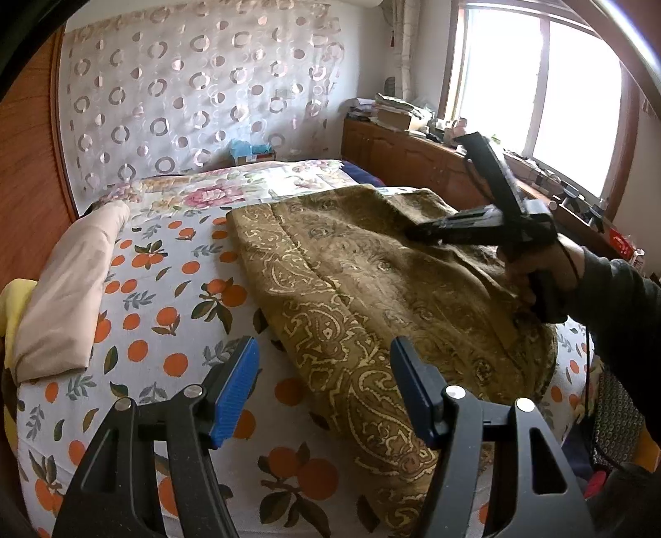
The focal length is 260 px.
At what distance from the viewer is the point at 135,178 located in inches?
54.82

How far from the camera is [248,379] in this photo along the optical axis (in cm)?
9.4

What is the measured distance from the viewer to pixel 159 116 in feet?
4.089

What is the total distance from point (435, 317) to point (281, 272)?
13.0 cm

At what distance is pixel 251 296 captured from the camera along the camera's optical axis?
0.216m

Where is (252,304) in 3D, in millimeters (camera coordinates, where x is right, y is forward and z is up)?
(-66, 209, -30)

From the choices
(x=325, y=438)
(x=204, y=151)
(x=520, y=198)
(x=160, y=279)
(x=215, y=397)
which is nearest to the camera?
(x=215, y=397)

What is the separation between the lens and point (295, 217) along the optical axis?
0.288 metres

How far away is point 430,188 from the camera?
1.511m

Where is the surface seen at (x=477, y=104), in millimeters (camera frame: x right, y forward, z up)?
(1097, 1391, 1237)

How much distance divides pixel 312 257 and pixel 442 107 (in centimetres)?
200.3

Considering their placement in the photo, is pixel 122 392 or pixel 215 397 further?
pixel 122 392

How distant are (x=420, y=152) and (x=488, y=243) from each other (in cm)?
154.0

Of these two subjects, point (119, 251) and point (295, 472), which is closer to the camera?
point (295, 472)

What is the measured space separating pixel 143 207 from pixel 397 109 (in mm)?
1647

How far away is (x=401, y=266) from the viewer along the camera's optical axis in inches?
9.26

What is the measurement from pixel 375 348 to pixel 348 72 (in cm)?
232.4

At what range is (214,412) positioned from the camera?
2.51 inches

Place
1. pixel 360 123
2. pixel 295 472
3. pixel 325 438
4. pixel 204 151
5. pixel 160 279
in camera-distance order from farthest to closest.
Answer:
pixel 360 123
pixel 204 151
pixel 160 279
pixel 325 438
pixel 295 472

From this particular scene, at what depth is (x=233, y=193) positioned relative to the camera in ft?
3.226

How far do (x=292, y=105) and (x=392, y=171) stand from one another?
36.84 inches

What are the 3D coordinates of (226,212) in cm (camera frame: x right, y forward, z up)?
(-14.0, 32.2, 7.8)
